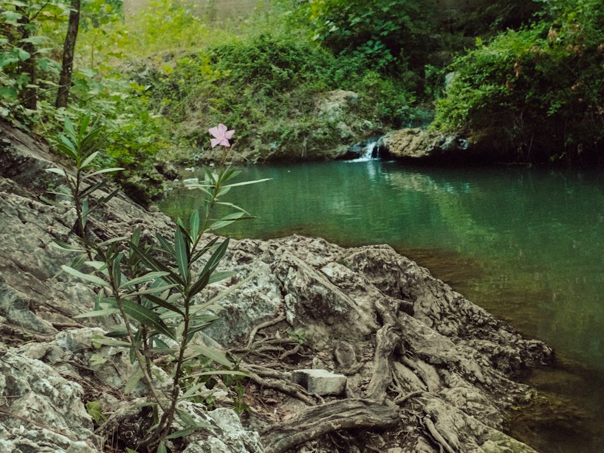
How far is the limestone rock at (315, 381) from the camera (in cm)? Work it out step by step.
Opposite edges: (291, 378), (346, 385)
Real size ≈ 31.7 cm
Size in pixels = √((346 - 291)² + (385 - 378)²) = 55 px
Focal length ≈ 640 px
Depth = focal length × real size / size in pixels = 640 × 31.7 / 55 = 368.9 cm
